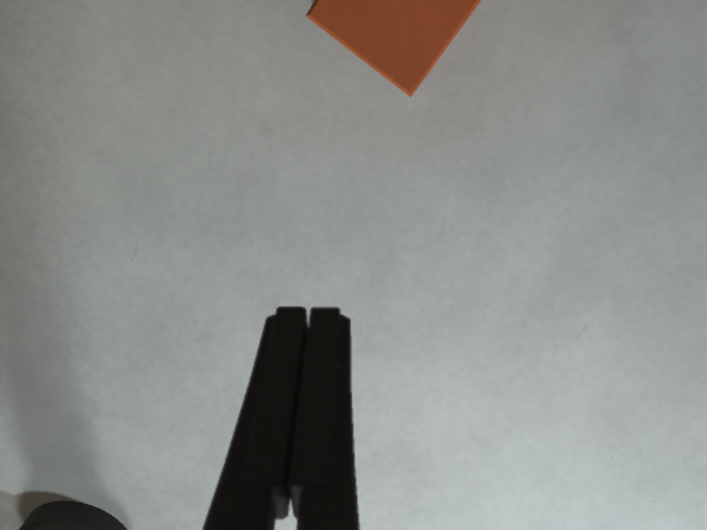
[request] Which lies nearer to the arm's fingertips, the point at column 445, row 232 or the block?
[reply] the block
[request] The point at column 656, row 260 left of the gripper? Return a boolean.
[reply] false
[request] How far to the side of the end effector does the point at column 503, row 55 lie (cm)?
[reply] right by 7.9 cm
[request] Tell me how much farther the gripper must advance to line up with the point at column 656, row 260. Measure in cm.
[reply] 16.2 cm
[request] How far forward of the tool tip is the point at column 503, row 55, along the tool axis (cm)?
[reply] 19.1 cm
